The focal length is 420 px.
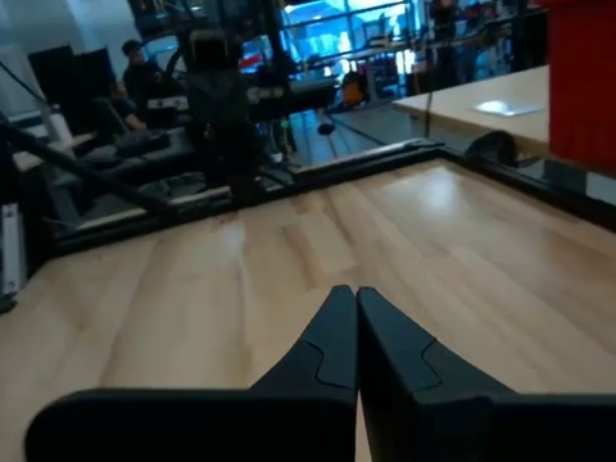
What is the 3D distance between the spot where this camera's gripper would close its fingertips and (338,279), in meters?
0.359

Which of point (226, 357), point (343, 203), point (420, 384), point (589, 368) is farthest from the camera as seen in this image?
point (343, 203)

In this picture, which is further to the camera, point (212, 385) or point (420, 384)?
point (212, 385)

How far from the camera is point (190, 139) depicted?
1131 millimetres

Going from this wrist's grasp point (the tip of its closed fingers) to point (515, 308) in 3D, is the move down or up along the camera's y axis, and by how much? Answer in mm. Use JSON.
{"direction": "down", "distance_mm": 48}

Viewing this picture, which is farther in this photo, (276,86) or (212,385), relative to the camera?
(276,86)

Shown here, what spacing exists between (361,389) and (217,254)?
1.734 ft

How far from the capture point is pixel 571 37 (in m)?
0.472

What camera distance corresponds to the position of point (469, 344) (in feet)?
1.084

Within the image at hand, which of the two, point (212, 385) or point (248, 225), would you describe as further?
point (248, 225)

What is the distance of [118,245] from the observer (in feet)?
2.384

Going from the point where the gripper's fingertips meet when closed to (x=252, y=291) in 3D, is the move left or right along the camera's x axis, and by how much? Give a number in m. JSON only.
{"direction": "left", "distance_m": 0.076}

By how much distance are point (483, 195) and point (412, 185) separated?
130 mm

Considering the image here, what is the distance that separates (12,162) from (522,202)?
761 millimetres

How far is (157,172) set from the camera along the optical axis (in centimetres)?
108.5

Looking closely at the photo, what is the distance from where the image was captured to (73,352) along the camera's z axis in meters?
0.443

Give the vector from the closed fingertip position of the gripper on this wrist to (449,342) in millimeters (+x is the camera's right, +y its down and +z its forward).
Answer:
(103, 71, 228)

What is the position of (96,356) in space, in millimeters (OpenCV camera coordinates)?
(-215, 128, 426)

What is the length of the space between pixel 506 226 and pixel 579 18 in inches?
9.52

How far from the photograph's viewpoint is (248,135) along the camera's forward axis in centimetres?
70.7

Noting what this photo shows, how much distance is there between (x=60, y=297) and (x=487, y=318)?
0.545 meters

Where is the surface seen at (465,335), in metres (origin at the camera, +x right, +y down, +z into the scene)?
(0.130, 0.086, 0.341)

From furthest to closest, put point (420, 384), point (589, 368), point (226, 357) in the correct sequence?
point (226, 357) > point (589, 368) > point (420, 384)

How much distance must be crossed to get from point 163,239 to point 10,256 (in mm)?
224

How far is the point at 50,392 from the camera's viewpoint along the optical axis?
0.389m

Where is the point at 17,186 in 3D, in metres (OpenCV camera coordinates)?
(-0.465, -0.071, 0.669)

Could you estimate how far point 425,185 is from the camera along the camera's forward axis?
0.680 meters
